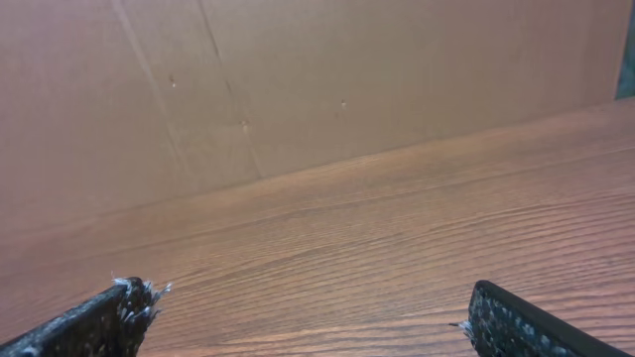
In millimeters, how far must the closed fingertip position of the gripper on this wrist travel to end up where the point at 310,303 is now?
255

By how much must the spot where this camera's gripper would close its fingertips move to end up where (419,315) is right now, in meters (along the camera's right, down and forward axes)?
(0.093, 0.089, 0.191)

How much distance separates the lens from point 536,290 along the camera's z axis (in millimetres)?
279

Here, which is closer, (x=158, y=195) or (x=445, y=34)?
(x=445, y=34)

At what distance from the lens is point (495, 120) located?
1.933 feet

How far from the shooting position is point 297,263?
0.39 meters

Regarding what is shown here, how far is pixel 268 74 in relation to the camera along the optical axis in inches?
22.43

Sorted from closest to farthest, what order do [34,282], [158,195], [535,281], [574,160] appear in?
[535,281] → [574,160] → [34,282] → [158,195]

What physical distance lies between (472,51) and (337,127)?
26.2 centimetres

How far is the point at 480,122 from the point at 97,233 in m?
0.76

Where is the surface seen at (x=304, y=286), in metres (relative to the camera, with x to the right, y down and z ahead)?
(-0.012, 0.121, 0.357)

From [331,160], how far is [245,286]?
323 millimetres

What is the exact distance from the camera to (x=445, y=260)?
33.7cm

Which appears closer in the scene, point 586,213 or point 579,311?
point 579,311

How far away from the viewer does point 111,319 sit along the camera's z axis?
0.07 metres

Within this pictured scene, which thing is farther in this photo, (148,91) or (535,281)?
(148,91)

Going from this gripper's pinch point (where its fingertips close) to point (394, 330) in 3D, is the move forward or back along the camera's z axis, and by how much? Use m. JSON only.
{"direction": "forward", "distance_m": 0.185}

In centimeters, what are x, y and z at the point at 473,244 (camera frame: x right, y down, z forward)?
(17.2, 7.3, 34.7)

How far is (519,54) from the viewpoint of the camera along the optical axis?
0.54 meters

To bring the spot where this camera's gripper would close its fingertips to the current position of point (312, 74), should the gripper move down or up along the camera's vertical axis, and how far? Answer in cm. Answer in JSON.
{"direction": "up", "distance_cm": 21.4}

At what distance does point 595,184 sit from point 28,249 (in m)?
0.96

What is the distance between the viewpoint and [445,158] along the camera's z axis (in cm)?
53.5

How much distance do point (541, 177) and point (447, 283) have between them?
0.744ft

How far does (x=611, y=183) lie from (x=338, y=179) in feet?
1.18

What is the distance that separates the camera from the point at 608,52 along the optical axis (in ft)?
1.75

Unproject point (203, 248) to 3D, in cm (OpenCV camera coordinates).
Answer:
(-16.4, 10.6, 47.7)

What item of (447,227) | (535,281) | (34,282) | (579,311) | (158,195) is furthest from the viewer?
(158,195)
